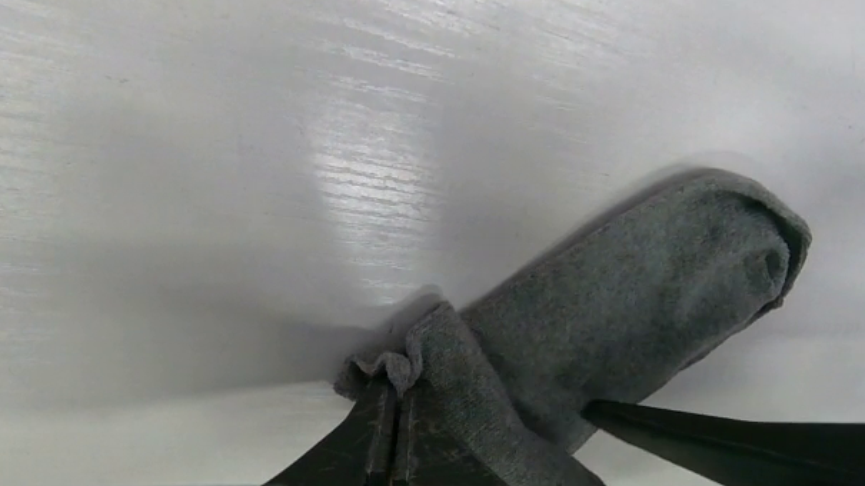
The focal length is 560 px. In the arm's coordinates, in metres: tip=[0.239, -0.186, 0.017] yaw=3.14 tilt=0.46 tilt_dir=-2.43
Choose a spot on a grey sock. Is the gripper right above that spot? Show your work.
Grey sock: pixel (631, 303)
Going straight down, the gripper lands at: (390, 365)
Error right in the picture ~ 0.076 m
Error up in the picture ~ 0.006 m
Picture right, in the arm's axes = (cos(yaw), sin(yaw)) = (cos(3.14), sin(3.14)) = (-1.000, 0.002)
Picture up, in the arm's axes = (-sin(yaw), cos(yaw)) = (-0.002, -1.000)
Move = error right * picture right + error up * picture up = 0.076 * (-1.000, 0.002) + 0.006 * (-0.002, -1.000) = (-0.076, -0.006) m
Goal = tip + move = (0.239, -0.186) + (-0.076, -0.006) = (0.163, -0.192) m
Distance to move = sqrt((-0.076)**2 + (-0.006)**2) = 0.076 m
Lined up (within 0.02 m)? 0.076 >= 0.02, so no
